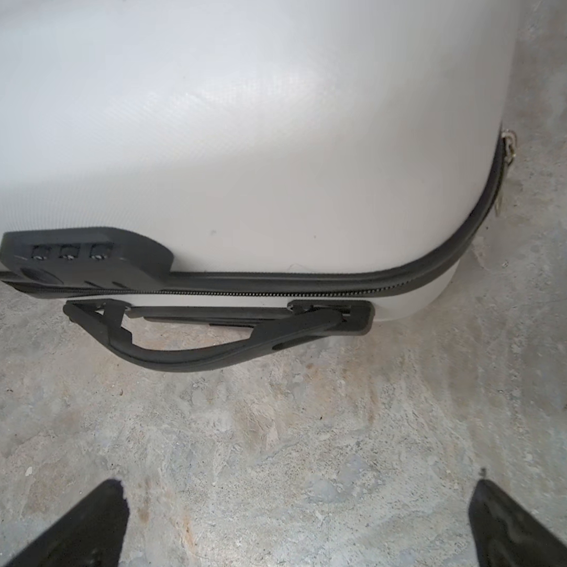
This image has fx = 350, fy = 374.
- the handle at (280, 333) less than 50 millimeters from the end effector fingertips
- No
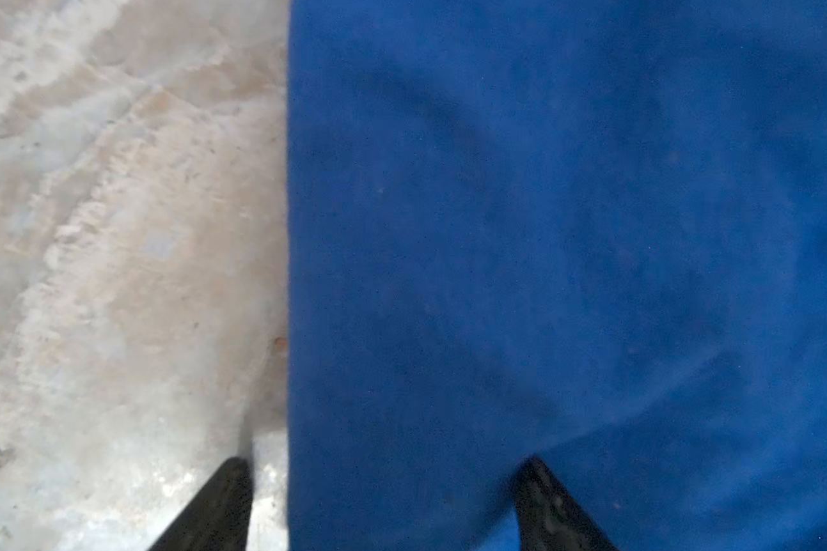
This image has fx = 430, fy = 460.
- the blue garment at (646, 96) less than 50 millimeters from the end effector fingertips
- No
